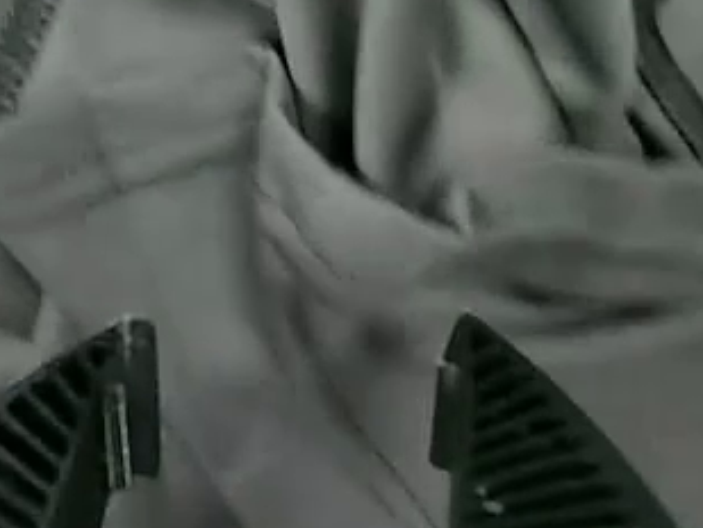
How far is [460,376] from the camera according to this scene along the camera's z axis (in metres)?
0.122

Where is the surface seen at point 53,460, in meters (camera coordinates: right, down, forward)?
(-0.030, 0.020, 0.102)

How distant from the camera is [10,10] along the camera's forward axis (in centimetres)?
15.1

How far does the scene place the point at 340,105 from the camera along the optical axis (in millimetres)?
162

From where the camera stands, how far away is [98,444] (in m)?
0.117

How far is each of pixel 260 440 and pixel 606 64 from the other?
0.298ft

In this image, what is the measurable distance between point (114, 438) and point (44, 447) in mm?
15

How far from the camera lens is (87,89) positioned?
156 mm

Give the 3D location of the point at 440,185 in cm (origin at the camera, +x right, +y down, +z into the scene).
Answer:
(1.4, -1.2, 16.4)

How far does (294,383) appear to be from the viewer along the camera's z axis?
190mm

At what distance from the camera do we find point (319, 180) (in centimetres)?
16.2

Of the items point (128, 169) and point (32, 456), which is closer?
point (32, 456)

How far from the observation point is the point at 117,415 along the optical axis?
11.9 centimetres

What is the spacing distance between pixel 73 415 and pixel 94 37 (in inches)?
2.66

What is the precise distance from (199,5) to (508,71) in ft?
0.157

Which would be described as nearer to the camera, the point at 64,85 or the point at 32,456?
the point at 32,456

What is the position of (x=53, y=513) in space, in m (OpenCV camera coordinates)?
(-0.028, 0.024, 0.097)

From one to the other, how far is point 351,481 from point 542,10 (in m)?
0.095

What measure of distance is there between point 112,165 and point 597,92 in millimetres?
75

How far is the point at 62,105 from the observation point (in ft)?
0.509
